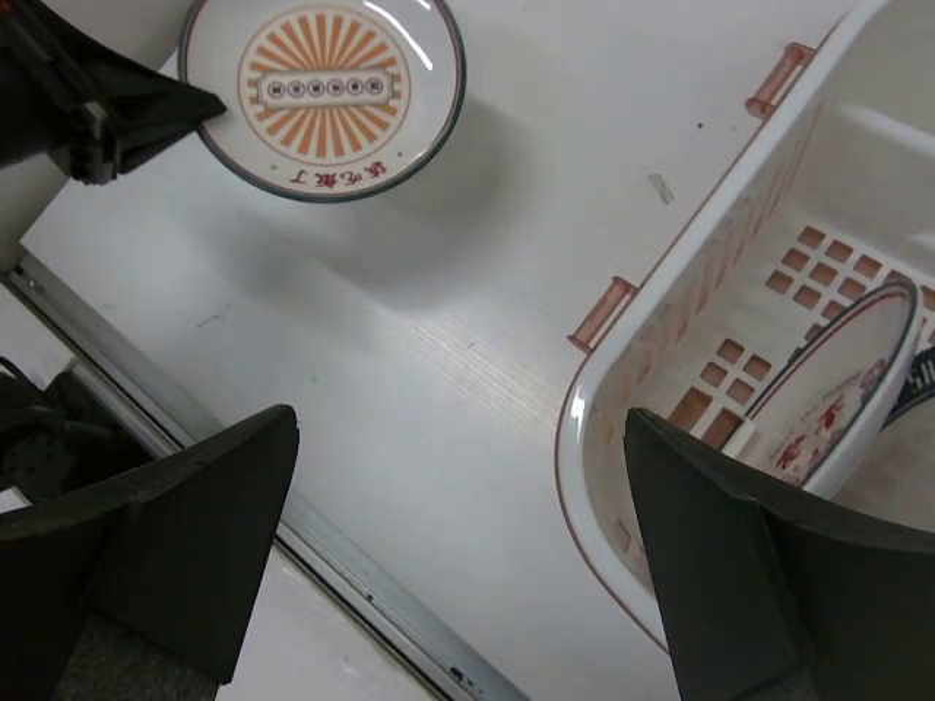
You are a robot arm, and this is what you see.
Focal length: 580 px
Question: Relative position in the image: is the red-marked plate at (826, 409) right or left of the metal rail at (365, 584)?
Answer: right

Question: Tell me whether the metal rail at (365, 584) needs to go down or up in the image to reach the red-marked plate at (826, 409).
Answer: up

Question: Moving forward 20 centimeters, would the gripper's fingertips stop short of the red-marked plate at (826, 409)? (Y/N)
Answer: N

